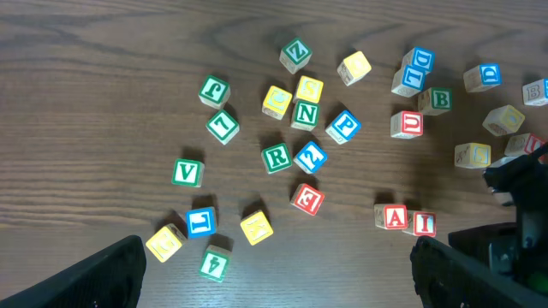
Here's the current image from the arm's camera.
Input: i want the yellow-faced cube near (276, 102) where the yellow cube near (255, 226) is. how far left/right, up/down and forward/back in camera terms? [centimeters] Use signs: + is right and up and forward. Format: JSON
Output: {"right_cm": -2.5, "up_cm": -15.1, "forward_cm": -2.1}
Input: Based on the photo, is the yellow cube near (255, 226) too wide to grip with fingers that open to 1.5 cm? Format: JSON
Output: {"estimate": true}
Input: With respect to the green cube near (214, 95), what is the relative position of the yellow cube near (255, 226) along the camera's left/right, up/down and forward/back axes? [centimeters] Count right and up and forward as positive. Format: JSON
Output: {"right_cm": 5.2, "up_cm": -15.8, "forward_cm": -1.4}
Input: With the gripper fingers opening to 5 cm, is the yellow-faced cube near (276, 102) too wide to fit between them? Format: JSON
Output: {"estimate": false}
